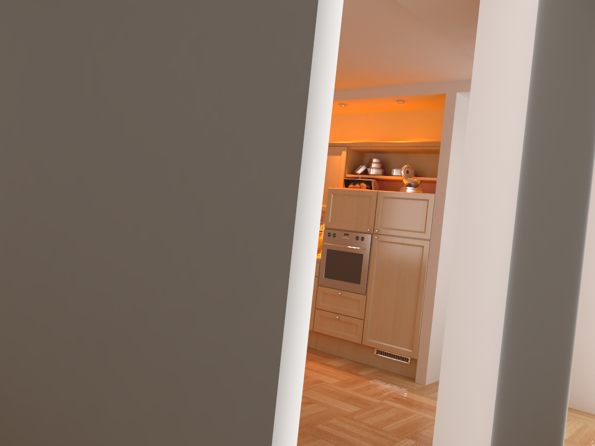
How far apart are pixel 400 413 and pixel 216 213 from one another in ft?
10.2

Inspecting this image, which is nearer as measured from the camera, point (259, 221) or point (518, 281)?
point (259, 221)

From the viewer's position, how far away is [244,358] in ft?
4.65

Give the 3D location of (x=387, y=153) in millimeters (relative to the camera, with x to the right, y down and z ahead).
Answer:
(971, -746, 5966)

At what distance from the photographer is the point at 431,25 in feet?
11.0

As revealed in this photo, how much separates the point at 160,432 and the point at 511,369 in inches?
60.9

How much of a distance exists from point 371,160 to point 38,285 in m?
4.25

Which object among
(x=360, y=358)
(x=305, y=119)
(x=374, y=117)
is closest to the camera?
(x=305, y=119)

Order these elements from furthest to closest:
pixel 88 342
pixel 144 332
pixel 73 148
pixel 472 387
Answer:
pixel 472 387
pixel 73 148
pixel 88 342
pixel 144 332

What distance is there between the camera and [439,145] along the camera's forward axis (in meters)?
5.25

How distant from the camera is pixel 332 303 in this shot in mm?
5594

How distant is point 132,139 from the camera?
179 centimetres

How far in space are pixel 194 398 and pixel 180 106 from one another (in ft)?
2.78

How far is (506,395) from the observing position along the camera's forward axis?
2.39 metres

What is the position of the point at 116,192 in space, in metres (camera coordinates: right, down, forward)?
(-0.60, -0.10, 1.84)

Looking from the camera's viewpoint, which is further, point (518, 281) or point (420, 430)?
point (420, 430)

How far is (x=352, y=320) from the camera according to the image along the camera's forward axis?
5.42 m

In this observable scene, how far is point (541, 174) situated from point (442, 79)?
8.56ft

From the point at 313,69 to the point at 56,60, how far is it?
131cm

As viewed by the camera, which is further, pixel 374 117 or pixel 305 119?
pixel 374 117

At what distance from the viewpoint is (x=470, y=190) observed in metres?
2.40

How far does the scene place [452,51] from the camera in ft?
13.4

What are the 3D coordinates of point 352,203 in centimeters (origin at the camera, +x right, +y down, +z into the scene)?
(55, -19, 551)
